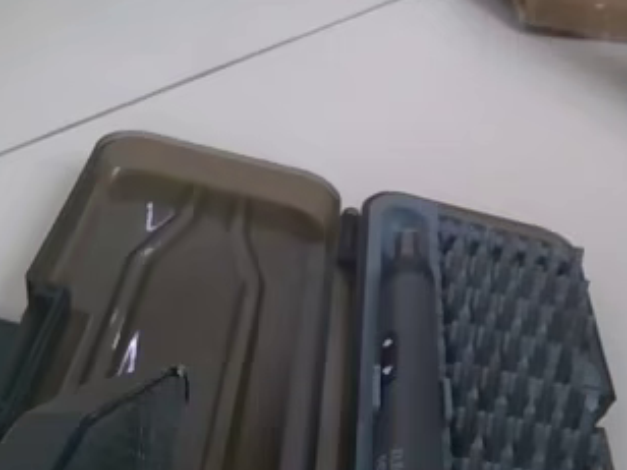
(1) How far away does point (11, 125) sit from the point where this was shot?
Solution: About 29.1 cm.
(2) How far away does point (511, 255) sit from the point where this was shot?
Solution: About 26.1 cm.
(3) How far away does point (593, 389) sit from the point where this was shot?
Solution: About 21.1 cm.
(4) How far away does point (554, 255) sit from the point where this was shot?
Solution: About 26.9 cm.
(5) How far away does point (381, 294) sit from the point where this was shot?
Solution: About 23.4 cm.
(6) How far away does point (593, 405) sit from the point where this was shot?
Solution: About 20.8 cm.
